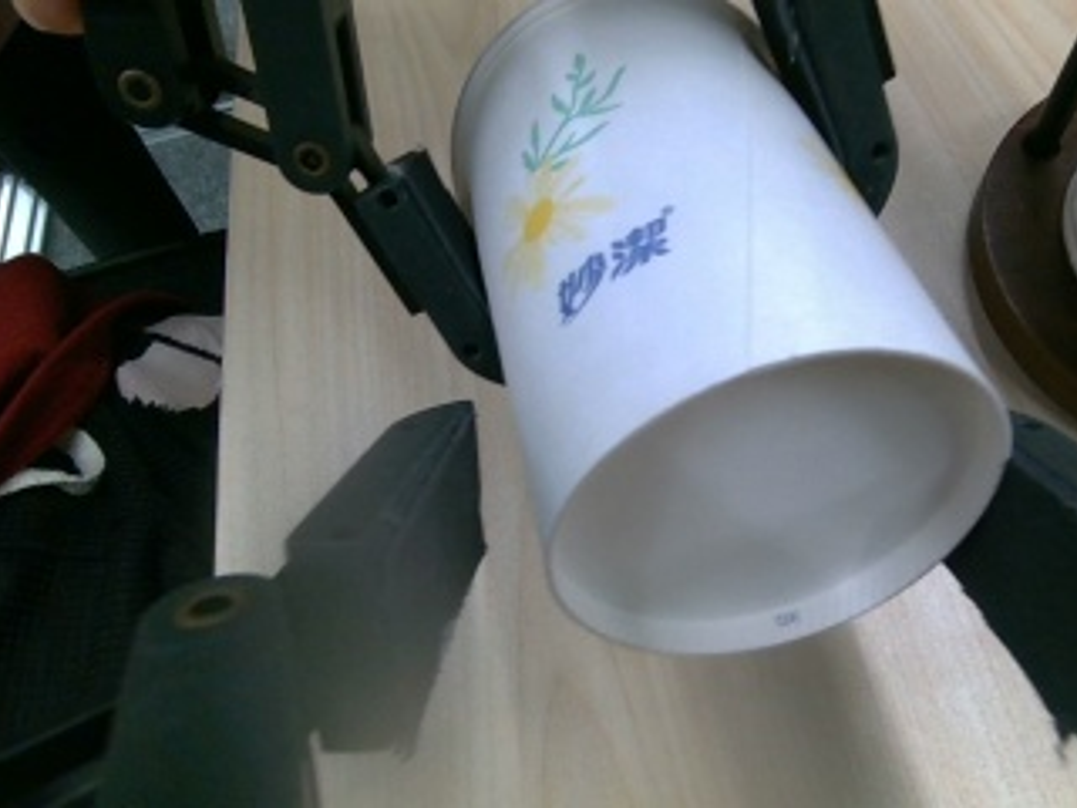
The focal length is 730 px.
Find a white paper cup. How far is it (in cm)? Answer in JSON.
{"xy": [762, 419], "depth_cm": 7.7}
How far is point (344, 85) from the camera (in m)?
0.103
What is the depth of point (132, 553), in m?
0.217
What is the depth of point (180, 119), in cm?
9.9
